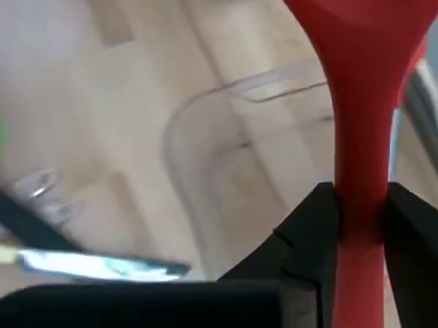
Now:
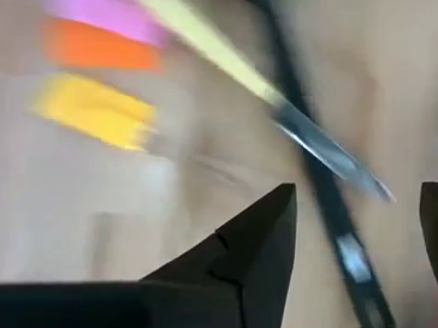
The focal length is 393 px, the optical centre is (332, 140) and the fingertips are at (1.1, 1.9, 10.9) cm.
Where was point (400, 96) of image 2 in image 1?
[146, 174]
